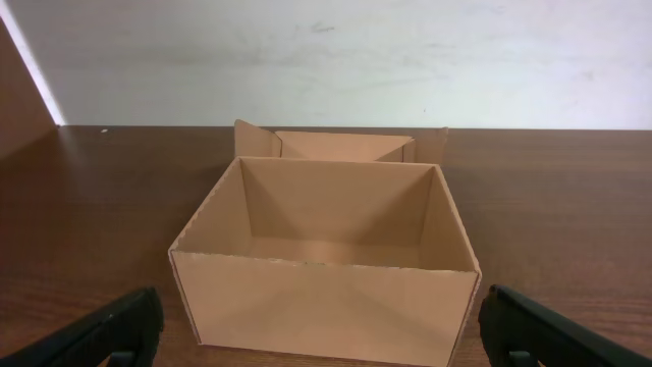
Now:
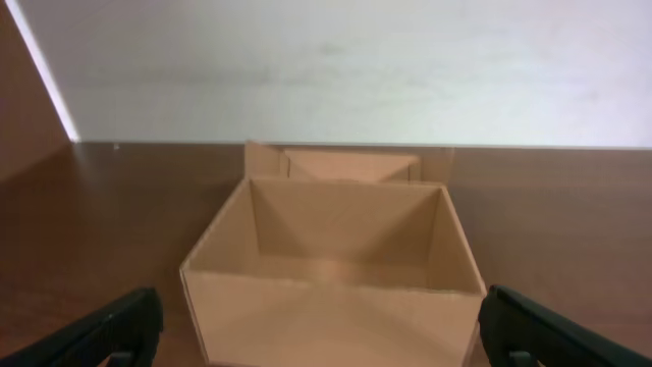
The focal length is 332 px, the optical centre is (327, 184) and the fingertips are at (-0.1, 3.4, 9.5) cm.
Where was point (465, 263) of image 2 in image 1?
[459, 241]
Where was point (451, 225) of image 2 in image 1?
[445, 204]
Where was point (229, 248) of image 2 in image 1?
[220, 229]
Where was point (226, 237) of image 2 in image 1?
[216, 217]
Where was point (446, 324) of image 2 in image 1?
[440, 304]
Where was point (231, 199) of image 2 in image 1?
[221, 179]
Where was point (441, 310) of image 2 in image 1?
[434, 288]
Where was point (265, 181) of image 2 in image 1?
[256, 161]
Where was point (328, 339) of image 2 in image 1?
[321, 320]
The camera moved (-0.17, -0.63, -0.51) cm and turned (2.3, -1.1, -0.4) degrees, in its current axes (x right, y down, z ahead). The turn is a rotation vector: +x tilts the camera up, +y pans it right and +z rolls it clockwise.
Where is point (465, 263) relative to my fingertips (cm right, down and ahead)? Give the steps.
Match in image 1: (459, 241)
Lens distortion: small
Without the rotation = (459, 241) rotated by (-2.3, 1.1, 0.4) degrees = (467, 256)
Disparity in y = 256 - 263 = -7 px, too small to triangulate
Depth by eye ≈ 22.7 cm
Right of the camera ≈ 9.6 cm
Down from the camera ≈ 5.4 cm
From the fingertips = (right, down, depth) - fingertips = (9.6, 5.4, 22.7) - (-0.1, 3.4, 9.5) = (9.7, 2.0, 13.2) cm
Would the fingertips close on that exact spot? no
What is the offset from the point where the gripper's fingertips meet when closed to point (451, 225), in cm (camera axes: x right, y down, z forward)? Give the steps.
Match in image 1: (445, 204)
Lens distortion: small
Without the rotation = (445, 204) rotated by (-2.3, 1.1, 0.4) degrees = (452, 218)
Disparity in y = 218 - 225 = -7 px, too small to triangulate
Depth by eye ≈ 27.0 cm
Right of the camera = (x - centre x) · depth / focal length = (451 - 327) · 27.0 / 332 = 10.1 cm
Down from the camera = (y - centre y) · depth / focal length = (225 - 184) · 27.0 / 332 = 3.3 cm
From the fingertips = (right, down, depth) - fingertips = (10.1, 3.3, 27.0) - (-0.1, 3.4, 9.5) = (10.2, -0.1, 17.5) cm
Would the fingertips close on that exact spot? no
